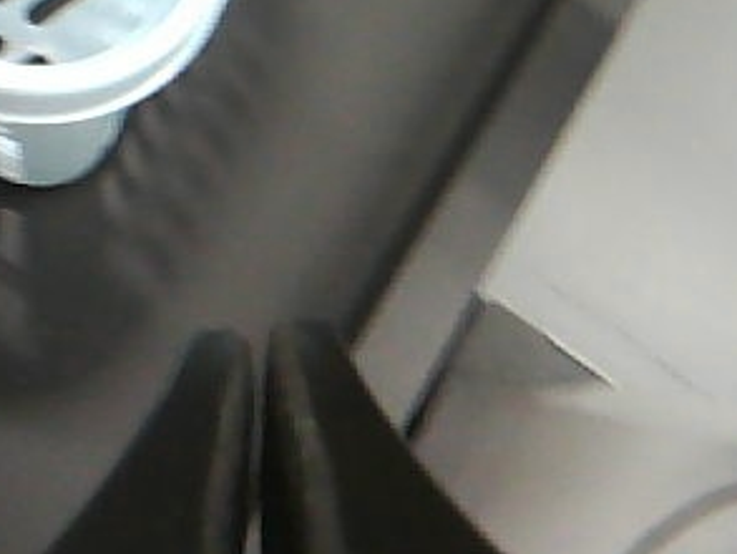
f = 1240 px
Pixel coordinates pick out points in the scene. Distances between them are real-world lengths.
Q: How far would I have to move to get from the spot at pixel [18, 351] to the spot at pixel [8, 16] in a straight line? Reply in plain English.
A: The distance of the spot at pixel [18, 351] from the spot at pixel [8, 16] is about 0.127 meters.
Q: How far would I have to move to get from the spot at pixel [245, 467] to the spot at pixel [235, 278] in a straight line? Reply in plain English.
A: The distance of the spot at pixel [245, 467] from the spot at pixel [235, 278] is about 0.361 meters.
Q: How far would I have to move to get from the spot at pixel [99, 416] to the spot at pixel [212, 494] in a straight line? Reply in plain English.
A: The distance of the spot at pixel [99, 416] from the spot at pixel [212, 494] is about 0.353 meters.
Q: What depth does the camera see the spot at pixel [235, 278] at? Reply in plain English.
A: The distance from the camera to the spot at pixel [235, 278] is 0.454 meters.
Q: Depth of the spot at pixel [245, 467] from the viewer? Reply in plain English.
A: The distance between the camera and the spot at pixel [245, 467] comes out to 0.095 meters.
Q: Is the spot at pixel [23, 394] in excess of 0.9 meters from the lens?
A: no
